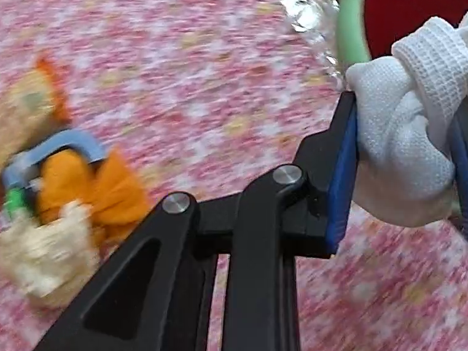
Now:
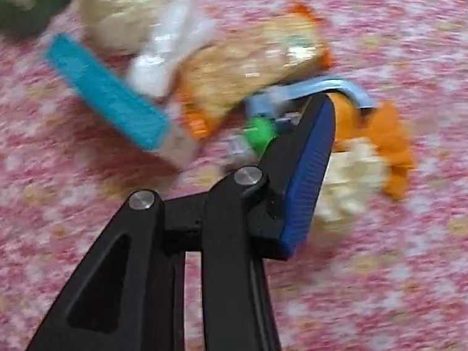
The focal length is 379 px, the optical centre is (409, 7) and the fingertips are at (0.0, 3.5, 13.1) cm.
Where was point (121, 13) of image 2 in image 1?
out of view
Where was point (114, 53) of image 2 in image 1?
out of view
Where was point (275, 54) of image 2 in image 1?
[15, 119]
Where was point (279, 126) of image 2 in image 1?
[26, 194]
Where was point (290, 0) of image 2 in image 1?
[40, 53]
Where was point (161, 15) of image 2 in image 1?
out of view
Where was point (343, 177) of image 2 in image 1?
[43, 251]
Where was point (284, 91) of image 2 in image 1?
[28, 156]
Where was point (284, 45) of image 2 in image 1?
[21, 106]
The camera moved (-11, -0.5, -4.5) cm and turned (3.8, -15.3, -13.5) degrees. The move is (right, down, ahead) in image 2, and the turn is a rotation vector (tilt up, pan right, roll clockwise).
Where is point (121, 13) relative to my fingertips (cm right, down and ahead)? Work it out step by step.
Match in image 1: out of view, so can't triangulate
Depth by eye ~ 15.8 cm
Right of the camera ~ -15.3 cm
Down from the camera ~ 0.4 cm
From the fingertips = (right, down, depth) - fingertips = (-15.3, 0.4, 15.8) - (0.0, 3.5, 13.1) = (-15.3, -3.1, 2.7) cm
Would the fingertips close on that exact spot? no
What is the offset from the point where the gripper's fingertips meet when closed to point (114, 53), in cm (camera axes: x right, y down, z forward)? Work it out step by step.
Match in image 1: out of view, so can't triangulate
Depth by eye ~ 16.3 cm
Right of the camera ~ -16.5 cm
Down from the camera ~ 2.6 cm
From the fingertips = (right, down, depth) - fingertips = (-16.5, 2.6, 16.3) - (0.0, 3.5, 13.1) = (-16.5, -0.9, 3.2) cm
Would the fingertips close on that exact spot? no
